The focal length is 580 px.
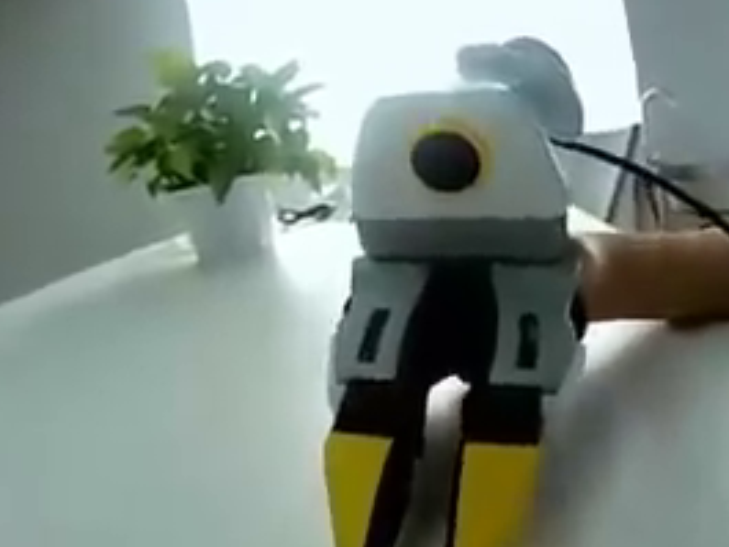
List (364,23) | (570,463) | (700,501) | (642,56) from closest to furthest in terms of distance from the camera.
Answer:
(700,501) < (570,463) < (642,56) < (364,23)

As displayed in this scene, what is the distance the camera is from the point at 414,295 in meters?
0.196

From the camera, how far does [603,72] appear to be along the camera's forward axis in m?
2.109

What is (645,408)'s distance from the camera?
23.9 cm

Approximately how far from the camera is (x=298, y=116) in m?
0.923

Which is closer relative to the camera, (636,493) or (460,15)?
(636,493)

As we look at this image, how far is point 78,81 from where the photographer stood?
2405 mm

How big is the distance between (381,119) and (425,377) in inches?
3.35

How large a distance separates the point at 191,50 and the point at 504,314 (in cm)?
252.0

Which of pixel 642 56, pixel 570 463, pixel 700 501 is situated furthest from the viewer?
pixel 642 56

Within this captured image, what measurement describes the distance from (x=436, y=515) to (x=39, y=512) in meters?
0.171

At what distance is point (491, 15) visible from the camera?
215.0 cm

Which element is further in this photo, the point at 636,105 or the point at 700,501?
the point at 636,105

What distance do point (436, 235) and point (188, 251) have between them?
3.380 ft

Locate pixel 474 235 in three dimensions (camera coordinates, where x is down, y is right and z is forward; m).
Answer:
(-0.013, 0.035, 0.184)

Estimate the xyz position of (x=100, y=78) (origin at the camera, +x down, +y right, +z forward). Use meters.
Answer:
(-0.957, -1.170, 2.397)

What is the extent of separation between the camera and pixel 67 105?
95.76 inches

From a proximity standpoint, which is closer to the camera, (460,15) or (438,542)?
(438,542)

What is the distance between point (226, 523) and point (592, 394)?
17.8 centimetres

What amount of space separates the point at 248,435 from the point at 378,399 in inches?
4.57

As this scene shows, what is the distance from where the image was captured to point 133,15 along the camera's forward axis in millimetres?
2332

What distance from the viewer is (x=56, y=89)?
2.420 m

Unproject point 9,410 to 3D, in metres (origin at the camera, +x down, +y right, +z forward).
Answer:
(0.087, -0.255, 0.356)
